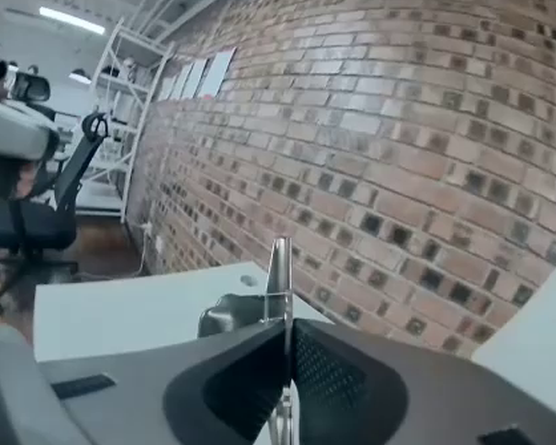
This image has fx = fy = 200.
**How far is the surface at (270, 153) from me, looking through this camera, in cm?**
66.4 centimeters or so.

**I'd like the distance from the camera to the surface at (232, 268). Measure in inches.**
Looks like 23.9 inches.

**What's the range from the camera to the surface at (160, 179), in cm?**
I'd say 127.9 centimeters.

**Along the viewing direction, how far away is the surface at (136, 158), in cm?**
Estimated at 177.4 centimeters.

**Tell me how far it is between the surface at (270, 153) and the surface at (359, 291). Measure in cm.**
Estimated: 51.7 centimeters.

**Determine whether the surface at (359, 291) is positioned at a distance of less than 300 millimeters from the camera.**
no

